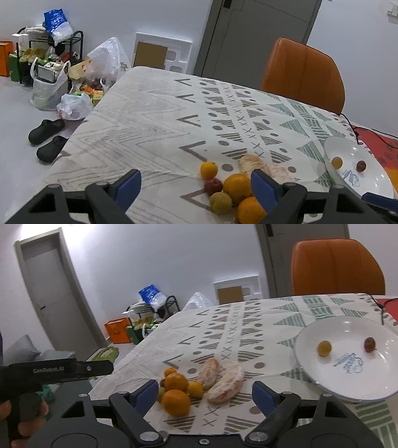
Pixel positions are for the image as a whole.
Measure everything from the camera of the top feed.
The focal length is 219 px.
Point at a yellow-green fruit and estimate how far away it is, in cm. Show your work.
Pixel: (220, 203)
Edges: (209, 205), (232, 201)
Size in the image = √((232 - 209)² + (205 - 201)²) = 23 px
Real size ≈ 2.7 cm
Distance = focal length · real size / size in the image = 219 · 2.7 / 23 = 25.7 cm
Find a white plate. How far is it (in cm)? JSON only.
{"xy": [375, 180], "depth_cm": 35.3}
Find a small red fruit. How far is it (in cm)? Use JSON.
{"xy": [213, 185], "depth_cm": 26.4}
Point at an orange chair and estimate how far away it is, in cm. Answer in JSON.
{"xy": [303, 74], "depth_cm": 87.5}
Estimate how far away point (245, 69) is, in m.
1.802
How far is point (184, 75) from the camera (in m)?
0.570
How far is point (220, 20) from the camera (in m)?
1.577
